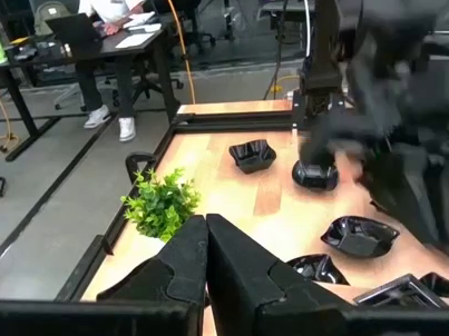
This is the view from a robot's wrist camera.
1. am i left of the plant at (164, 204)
No.
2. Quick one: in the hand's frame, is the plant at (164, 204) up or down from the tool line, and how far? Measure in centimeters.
Down by 18.2cm.
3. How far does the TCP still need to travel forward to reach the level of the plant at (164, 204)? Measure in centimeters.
40.0cm.
